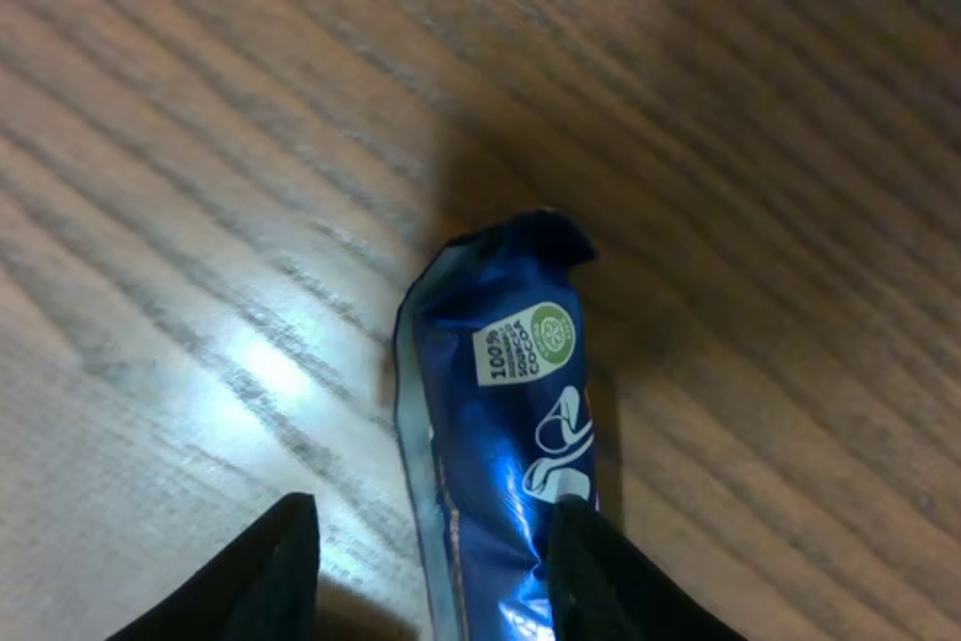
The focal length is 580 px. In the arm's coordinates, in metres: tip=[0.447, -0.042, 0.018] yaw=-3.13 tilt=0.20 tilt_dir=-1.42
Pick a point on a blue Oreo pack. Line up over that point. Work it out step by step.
Blue Oreo pack: pixel (492, 406)
Where the gripper would land: (423, 497)
Error right in the picture ≈ 0.010 m
Error up in the picture ≈ 0.021 m
Picture right, in the arm's axes = (cos(yaw), sin(yaw)) = (cos(-3.13), sin(-3.13)) = (-1.000, -0.012)
Picture up, in the arm's axes = (-sin(yaw), cos(yaw)) = (0.012, -1.000)
Move = error right * picture right + error up * picture up = 0.010 * (-1.000, -0.012) + 0.021 * (0.012, -1.000) = (-0.010, -0.021) m
New position = tip + move = (0.447, -0.042) + (-0.010, -0.021) = (0.437, -0.063) m
Length of the move = sqrt((-0.010)^2 + (-0.021)^2) = 0.023 m
Lined up already (within 0.02 m)? 0.023 >= 0.02, so no
